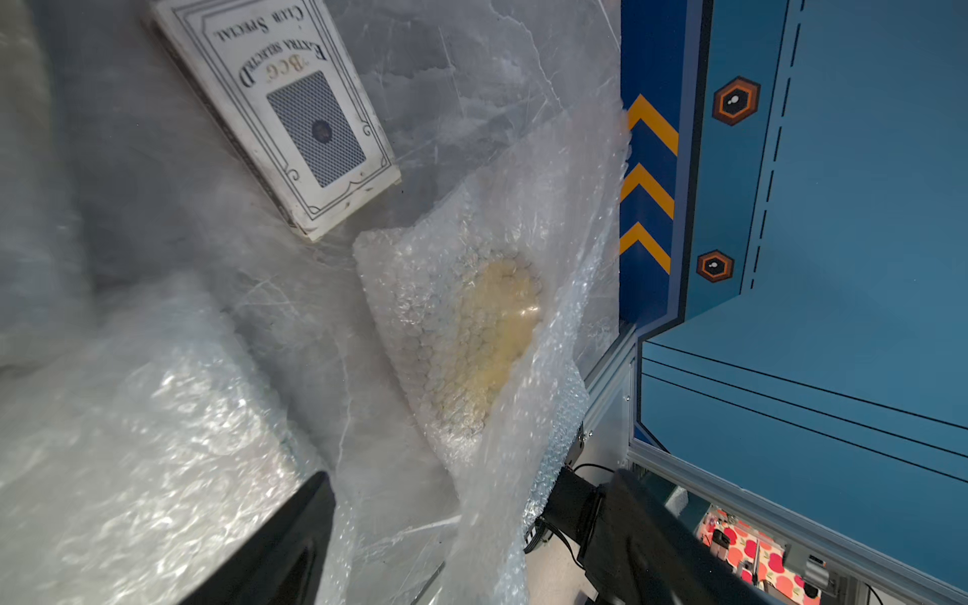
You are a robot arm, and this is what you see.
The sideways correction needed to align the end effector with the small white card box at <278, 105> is 8.3 centimeters to the left.
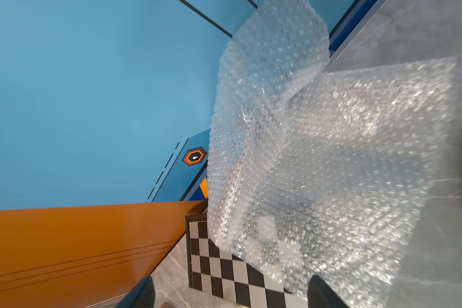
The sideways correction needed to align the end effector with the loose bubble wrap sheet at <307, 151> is 12.2 centimeters to the right.
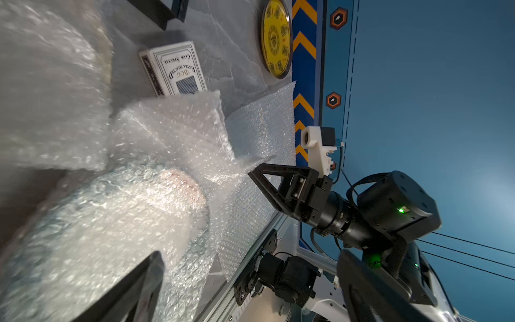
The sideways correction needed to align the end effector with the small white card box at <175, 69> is 8.9 centimeters to the left.
